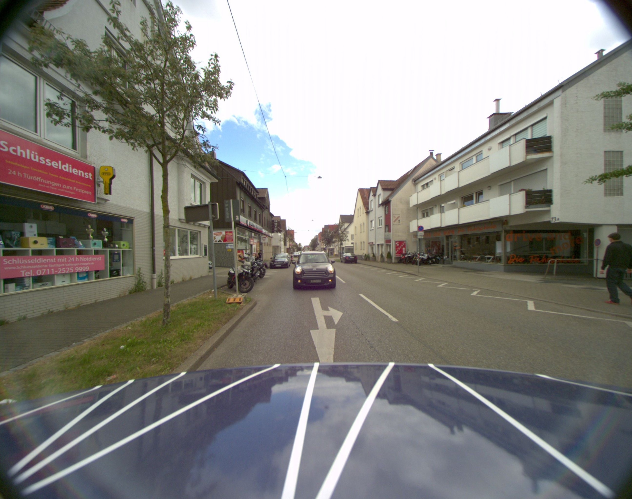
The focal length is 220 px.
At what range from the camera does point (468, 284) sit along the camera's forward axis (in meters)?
10.6

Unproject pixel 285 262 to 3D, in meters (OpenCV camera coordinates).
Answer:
(-3.07, 1.00, 21.47)

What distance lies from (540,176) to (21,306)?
66.8 ft

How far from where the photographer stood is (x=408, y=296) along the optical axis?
7.97 metres

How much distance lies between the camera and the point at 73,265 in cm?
584

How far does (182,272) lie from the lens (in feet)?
35.9

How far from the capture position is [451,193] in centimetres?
1846

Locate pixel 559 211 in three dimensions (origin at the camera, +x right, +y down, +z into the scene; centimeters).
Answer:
(1173, -197, 1076)

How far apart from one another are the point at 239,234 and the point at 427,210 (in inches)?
790

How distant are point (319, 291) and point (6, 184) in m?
8.33

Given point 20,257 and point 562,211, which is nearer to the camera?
point 20,257

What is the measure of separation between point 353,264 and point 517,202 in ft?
57.0

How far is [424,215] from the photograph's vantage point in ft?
79.0

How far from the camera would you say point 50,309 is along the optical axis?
5.26m

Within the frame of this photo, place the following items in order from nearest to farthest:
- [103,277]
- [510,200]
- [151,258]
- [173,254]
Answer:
[103,277] < [151,258] < [173,254] < [510,200]

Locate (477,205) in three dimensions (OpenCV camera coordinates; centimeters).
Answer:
(1057, -306, 1462)

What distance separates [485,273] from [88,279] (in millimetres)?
19108

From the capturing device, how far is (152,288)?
864 cm

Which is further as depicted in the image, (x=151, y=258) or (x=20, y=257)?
(x=151, y=258)

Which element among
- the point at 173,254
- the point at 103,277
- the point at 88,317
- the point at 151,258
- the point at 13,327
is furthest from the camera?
the point at 173,254

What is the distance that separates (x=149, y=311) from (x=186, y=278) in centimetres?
557

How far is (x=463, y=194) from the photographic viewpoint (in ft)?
57.8
